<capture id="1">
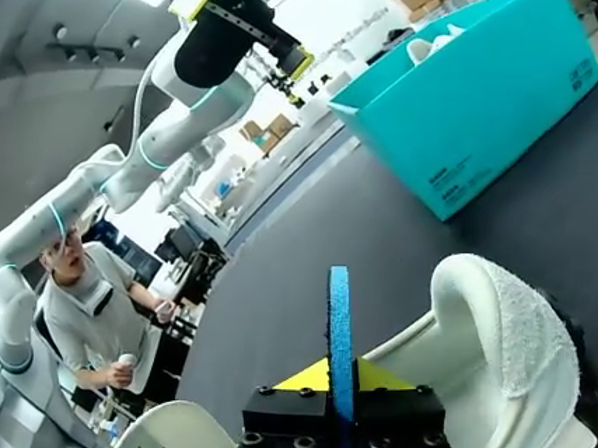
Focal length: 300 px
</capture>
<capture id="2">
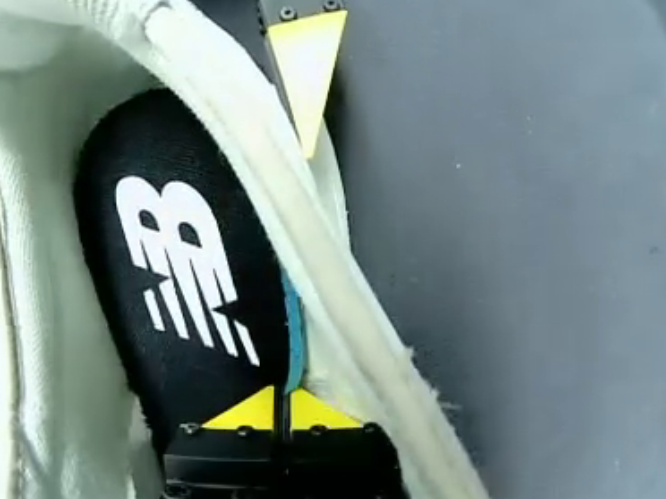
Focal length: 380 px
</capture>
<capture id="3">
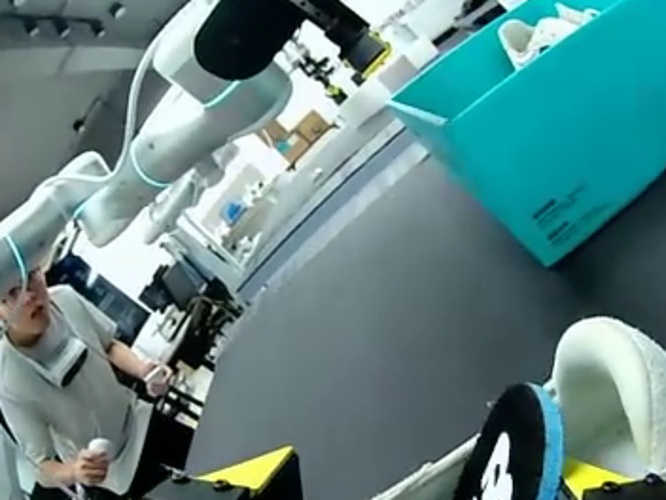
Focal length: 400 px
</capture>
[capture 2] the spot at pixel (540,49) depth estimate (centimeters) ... 12.2
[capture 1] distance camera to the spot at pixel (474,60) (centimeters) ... 19.5
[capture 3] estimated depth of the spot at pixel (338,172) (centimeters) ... 135.5
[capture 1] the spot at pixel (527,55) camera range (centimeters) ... 18.5
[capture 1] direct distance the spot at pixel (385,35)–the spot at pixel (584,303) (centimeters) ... 439.3
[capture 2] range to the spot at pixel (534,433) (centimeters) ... 12.7
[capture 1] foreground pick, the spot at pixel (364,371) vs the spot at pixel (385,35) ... spot at pixel (364,371)
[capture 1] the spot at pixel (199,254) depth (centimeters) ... 229.1
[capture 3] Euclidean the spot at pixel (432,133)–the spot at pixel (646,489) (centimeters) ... 29.1
